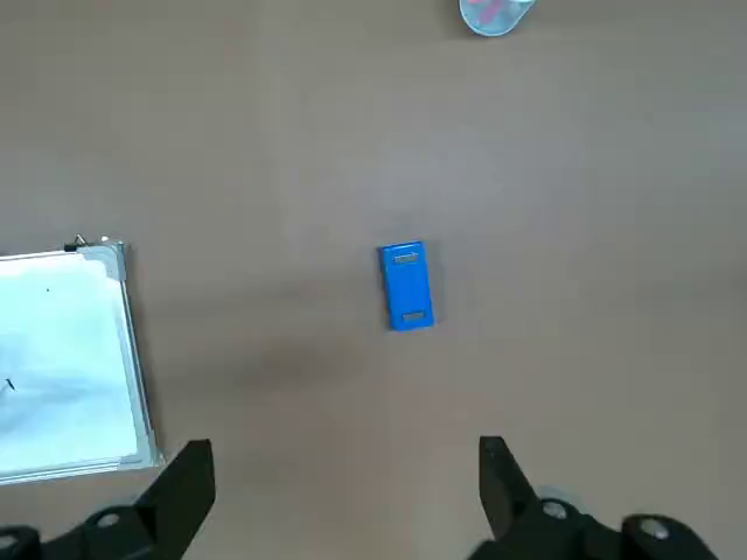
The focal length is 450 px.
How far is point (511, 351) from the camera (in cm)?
61.0
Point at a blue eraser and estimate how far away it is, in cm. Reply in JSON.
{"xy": [403, 259], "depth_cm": 55.6}
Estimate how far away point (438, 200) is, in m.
0.581
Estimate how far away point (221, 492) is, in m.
0.613
